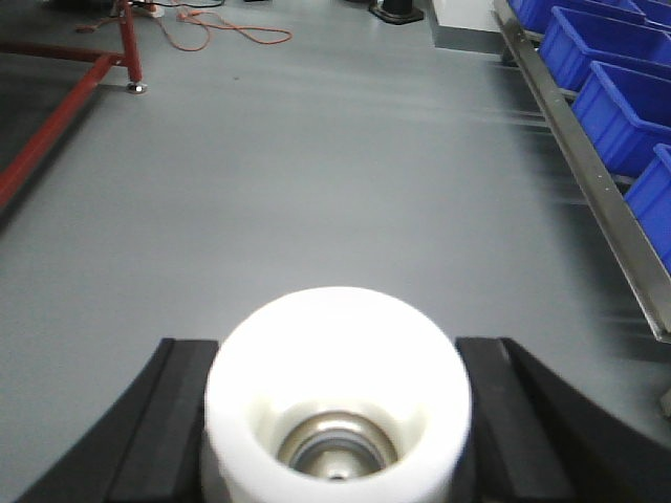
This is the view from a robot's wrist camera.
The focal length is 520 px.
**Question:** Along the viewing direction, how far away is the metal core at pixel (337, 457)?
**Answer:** roughly 0.11 m

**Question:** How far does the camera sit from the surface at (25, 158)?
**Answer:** roughly 1.54 m

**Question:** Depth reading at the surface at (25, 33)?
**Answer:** roughly 2.33 m

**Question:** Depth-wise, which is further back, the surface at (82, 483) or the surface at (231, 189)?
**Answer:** the surface at (231, 189)

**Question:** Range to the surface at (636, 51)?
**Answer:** roughly 1.95 m

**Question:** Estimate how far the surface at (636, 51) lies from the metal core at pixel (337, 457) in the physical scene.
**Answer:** roughly 2.27 m

